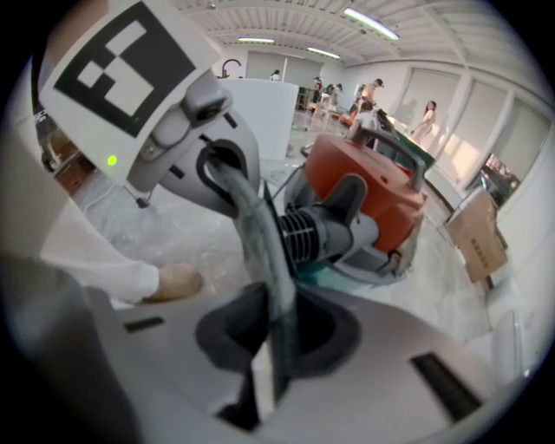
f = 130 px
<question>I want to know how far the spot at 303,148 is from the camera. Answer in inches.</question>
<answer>That's 50.9 in.</answer>
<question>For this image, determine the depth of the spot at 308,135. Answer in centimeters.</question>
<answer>About 176.0 cm.</answer>
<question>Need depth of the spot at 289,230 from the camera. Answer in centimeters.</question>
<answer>About 11.5 cm from the camera.</answer>
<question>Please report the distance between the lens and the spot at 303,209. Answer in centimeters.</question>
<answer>Roughly 12.9 cm from the viewpoint.</answer>
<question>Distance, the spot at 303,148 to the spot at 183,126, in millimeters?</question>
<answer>Straight line: 1436 mm.</answer>
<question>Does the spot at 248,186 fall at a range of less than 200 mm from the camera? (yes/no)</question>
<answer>Yes.</answer>
